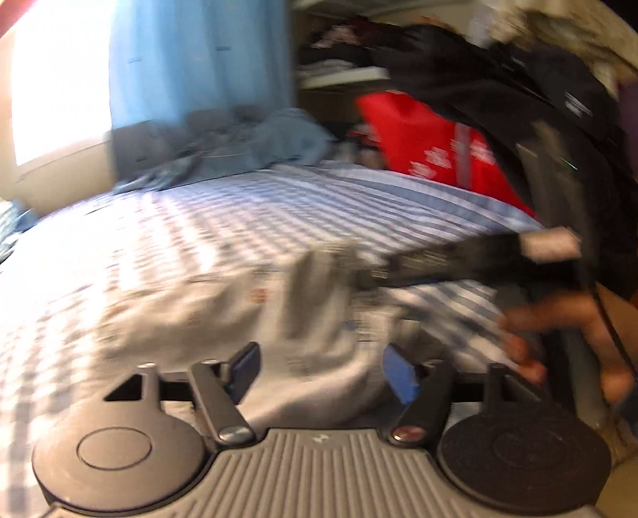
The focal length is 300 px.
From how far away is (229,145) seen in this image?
1180mm

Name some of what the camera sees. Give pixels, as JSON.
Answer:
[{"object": "pants", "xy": [223, 315]}]

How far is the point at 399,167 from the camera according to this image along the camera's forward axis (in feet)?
2.299

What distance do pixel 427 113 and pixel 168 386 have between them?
2.208ft

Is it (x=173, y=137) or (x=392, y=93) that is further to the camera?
(x=173, y=137)

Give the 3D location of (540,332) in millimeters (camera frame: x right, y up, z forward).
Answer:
(119, -31, 127)

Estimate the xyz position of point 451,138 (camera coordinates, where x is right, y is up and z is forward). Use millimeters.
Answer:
(276, 293, 538)

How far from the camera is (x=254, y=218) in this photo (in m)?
0.536

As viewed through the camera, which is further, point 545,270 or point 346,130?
point 346,130

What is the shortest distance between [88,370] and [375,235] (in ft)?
1.356

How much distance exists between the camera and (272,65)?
1.161 m

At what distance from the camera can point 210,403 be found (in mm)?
72

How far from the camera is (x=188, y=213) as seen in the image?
0.603 metres

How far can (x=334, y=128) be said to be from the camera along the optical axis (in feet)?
3.813

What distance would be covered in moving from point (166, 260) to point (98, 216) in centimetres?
55.6

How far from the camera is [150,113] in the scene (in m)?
1.035

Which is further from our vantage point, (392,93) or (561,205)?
(392,93)

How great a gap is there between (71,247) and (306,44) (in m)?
1.358
